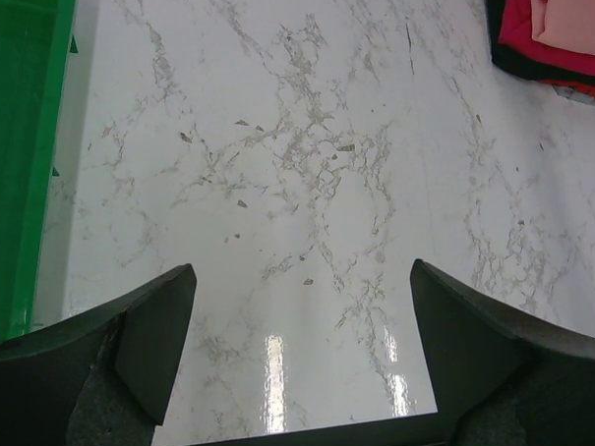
Tell me how far into the scene point (504, 422) sits, measured from the camera. I need it in cm.
=> 8 centimeters.
Camera distance of point (168, 217) in cm?
=> It's about 36 centimeters away.
Compared with point (35, 348), is point (421, 123) farther from the camera? Reply YES or NO.
=> YES
what's the real distance point (35, 348) to point (504, 422)
I need it in cm.
=> About 9 centimeters, straight-line.
